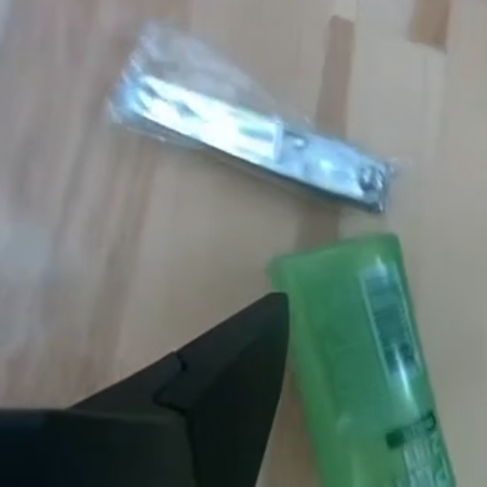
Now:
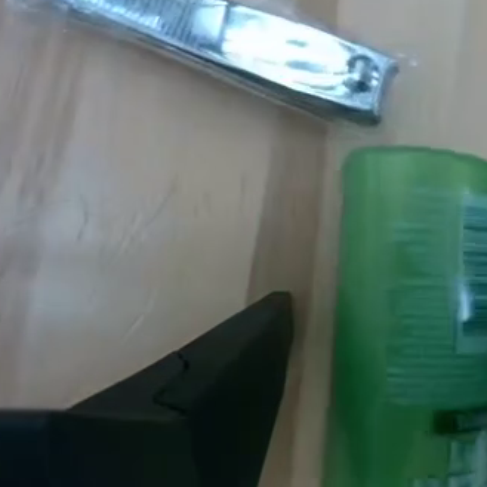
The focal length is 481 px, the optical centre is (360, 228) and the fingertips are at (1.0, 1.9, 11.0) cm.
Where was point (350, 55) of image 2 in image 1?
[363, 165]
